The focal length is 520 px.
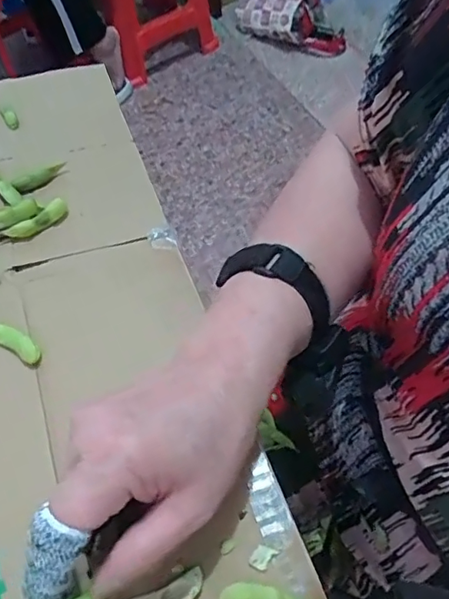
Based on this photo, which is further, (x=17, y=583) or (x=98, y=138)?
(x=98, y=138)

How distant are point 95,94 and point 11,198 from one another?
13.8 cm

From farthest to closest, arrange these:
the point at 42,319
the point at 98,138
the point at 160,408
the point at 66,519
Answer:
the point at 98,138 → the point at 42,319 → the point at 160,408 → the point at 66,519

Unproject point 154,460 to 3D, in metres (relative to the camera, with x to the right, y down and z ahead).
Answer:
(-0.029, 0.067, 0.215)

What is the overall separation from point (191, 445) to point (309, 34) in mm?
1682

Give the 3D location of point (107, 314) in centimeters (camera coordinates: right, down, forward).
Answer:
(-8.0, 1.0, 35.1)

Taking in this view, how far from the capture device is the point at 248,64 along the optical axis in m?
1.660

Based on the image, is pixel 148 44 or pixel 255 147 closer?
pixel 255 147

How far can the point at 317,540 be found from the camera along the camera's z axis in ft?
1.665

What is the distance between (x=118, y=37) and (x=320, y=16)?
0.610 meters

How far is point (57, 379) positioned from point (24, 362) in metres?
0.025

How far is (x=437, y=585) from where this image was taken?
1.160 feet

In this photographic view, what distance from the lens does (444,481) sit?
294 millimetres

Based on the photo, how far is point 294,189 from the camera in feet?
1.198

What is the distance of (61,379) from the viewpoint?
323 mm

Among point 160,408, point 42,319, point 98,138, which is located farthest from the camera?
point 98,138

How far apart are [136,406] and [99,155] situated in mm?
288

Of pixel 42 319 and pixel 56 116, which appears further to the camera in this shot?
pixel 56 116

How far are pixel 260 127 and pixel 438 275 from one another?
1.336 m

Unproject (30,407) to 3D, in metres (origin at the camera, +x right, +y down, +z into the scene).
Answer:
(-0.119, 0.066, 0.312)

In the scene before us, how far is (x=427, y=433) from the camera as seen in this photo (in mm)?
309

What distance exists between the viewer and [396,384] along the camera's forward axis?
33.8 cm

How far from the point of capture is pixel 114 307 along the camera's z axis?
1.162 ft
